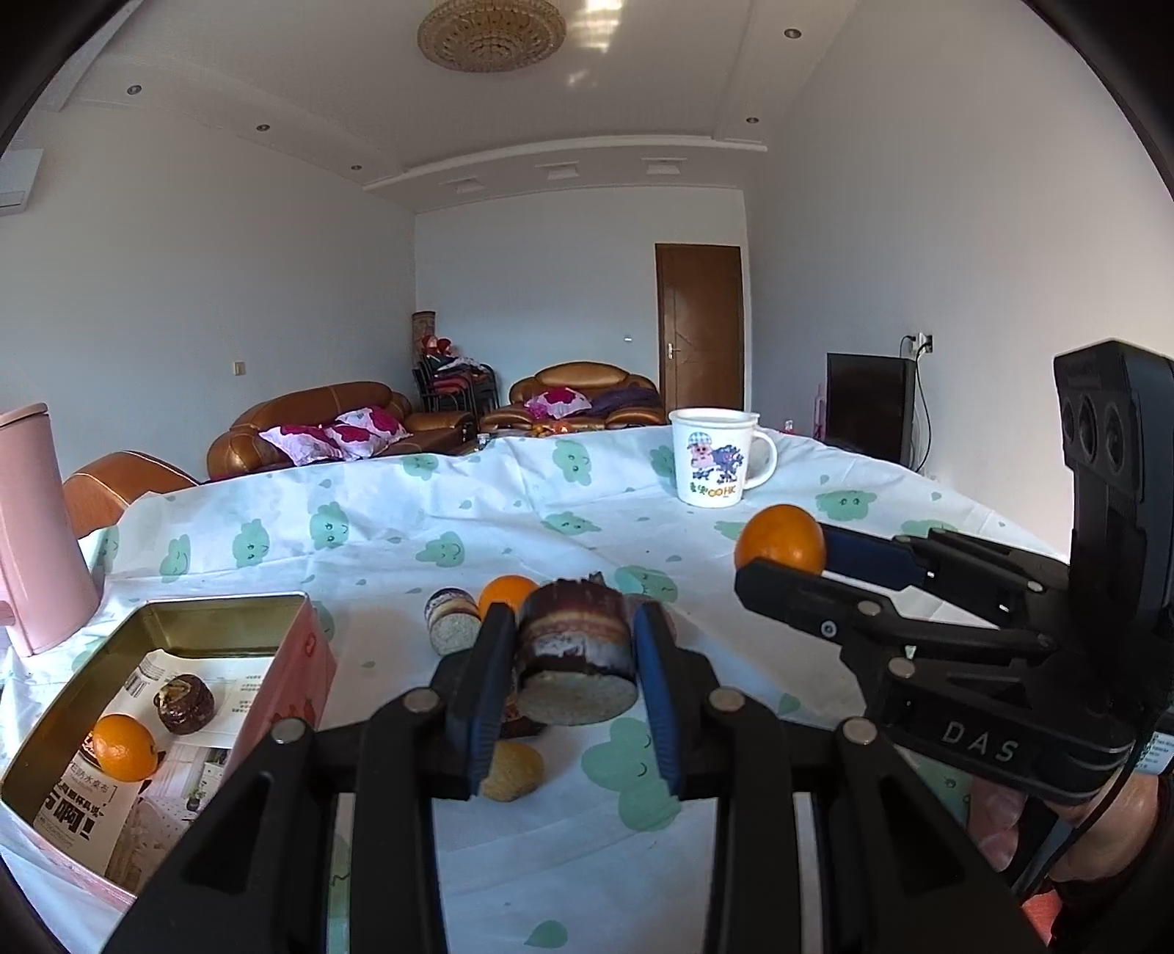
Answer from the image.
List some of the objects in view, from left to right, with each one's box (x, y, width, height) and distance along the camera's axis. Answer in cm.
- brown leather sofa: [207, 382, 269, 98], 201.7 cm
- pink floral pillow: [259, 425, 85, 41], 217.9 cm
- pink floral pillow: [326, 407, 83, 53], 273.4 cm
- brown leather sofa: [481, 361, 186, 71], 399.7 cm
- pink floral pillow: [524, 387, 67, 33], 365.2 cm
- brown wooden door: [655, 244, 90, 166], 402.5 cm
- white cartoon mug: [669, 408, 109, 100], 44.3 cm
- black television: [824, 353, 92, 114], 155.0 cm

